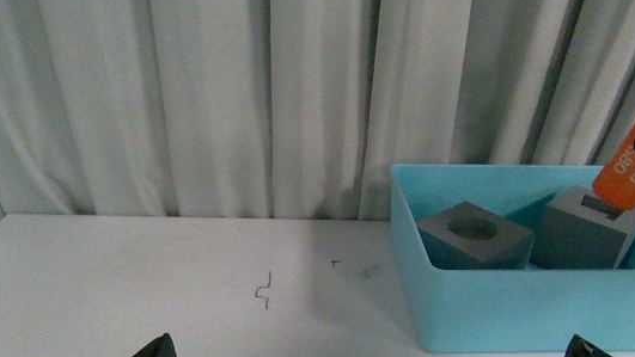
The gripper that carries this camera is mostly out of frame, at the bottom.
The axial distance from the jaws to the orange cylinder is 24 cm.
The lateral shift required before the jaws line up with the orange cylinder is 22 cm right.
